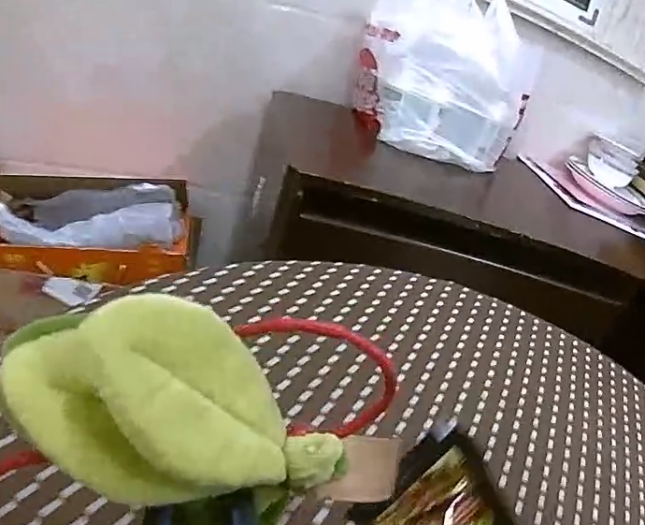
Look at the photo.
Q: Farther one, the brown polka-dot round table near (571, 422) or the spot at (641, 283)?
A: My answer is the spot at (641, 283).
Q: Give the pixel coordinates of a white plastic bag.
A: (445, 65)
Q: Does this frame include the dark wooden sideboard? Reply YES or NO.
A: YES
